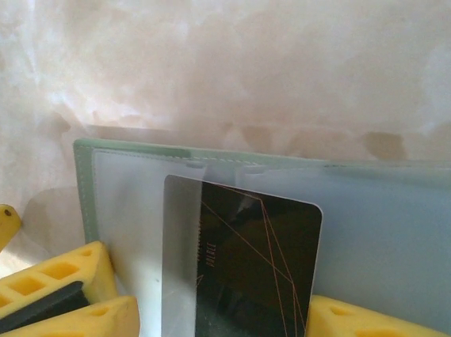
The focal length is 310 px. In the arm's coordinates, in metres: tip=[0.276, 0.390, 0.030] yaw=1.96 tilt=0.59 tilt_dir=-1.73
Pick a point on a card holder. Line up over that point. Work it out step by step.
Card holder: pixel (392, 257)
Spot straight below the gripper: (231, 299)
Offset right in the image ≈ 0.043 m
Offset up in the image ≈ 0.019 m
Image right, in the arm's axes = (cos(yaw), sin(yaw)) = (cos(1.96), sin(1.96)) = (-0.379, 0.925)
Image up, in the arm's axes = (-sin(yaw), cos(yaw)) = (-0.925, -0.379)
Move = offset right * image right + offset up * image up = 0.043 * (-0.379, 0.925) + 0.019 * (-0.925, -0.379) = (-0.034, 0.033) m
Goal = tip + move = (0.276, 0.390) + (-0.034, 0.033) = (0.242, 0.423) m
Distance to move = sqrt((-0.034)^2 + 0.033^2) = 0.047 m
Lined up before the move (within 0.02 m)? 0.047 >= 0.02, so no
